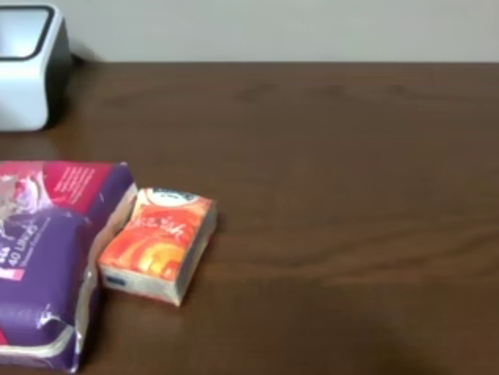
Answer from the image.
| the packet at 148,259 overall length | 0.067 m |
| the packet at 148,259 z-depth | 0.288 m |
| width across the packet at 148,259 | 0.048 m |
